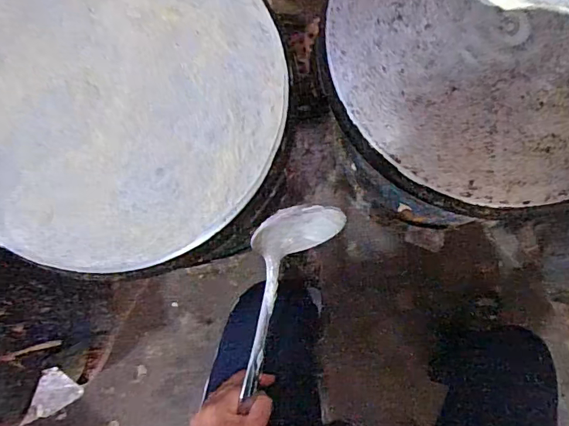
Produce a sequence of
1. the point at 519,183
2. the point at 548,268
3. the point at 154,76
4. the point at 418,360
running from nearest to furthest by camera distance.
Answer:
the point at 519,183 → the point at 154,76 → the point at 548,268 → the point at 418,360

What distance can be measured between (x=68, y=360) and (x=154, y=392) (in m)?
0.46

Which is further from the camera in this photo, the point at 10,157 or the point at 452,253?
the point at 452,253

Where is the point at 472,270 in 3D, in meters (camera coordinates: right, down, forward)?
(0.472, 0.145, 1.089)

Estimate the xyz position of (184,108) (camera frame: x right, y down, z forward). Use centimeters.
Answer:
(-10.5, -11.2, 50.6)

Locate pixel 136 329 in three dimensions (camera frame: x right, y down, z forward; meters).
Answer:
(-0.379, 0.306, 1.217)

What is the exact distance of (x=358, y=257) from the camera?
112.2 centimetres

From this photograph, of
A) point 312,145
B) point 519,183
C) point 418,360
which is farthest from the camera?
point 312,145

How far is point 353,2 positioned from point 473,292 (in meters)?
0.81

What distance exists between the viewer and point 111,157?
50.6 centimetres

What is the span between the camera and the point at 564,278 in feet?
2.49

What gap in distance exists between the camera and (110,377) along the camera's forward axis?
1189mm

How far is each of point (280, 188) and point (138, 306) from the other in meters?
0.84

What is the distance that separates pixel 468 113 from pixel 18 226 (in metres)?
0.50

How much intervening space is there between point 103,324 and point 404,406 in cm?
68.9

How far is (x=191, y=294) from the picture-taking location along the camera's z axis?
1.20 m

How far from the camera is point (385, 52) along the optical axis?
1.632 feet

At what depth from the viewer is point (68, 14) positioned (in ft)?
1.79

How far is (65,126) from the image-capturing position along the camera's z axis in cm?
51.8

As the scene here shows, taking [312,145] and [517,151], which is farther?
[312,145]

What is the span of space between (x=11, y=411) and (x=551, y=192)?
31.51 inches

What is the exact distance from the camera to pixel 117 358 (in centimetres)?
120.3

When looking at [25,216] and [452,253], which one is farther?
[452,253]
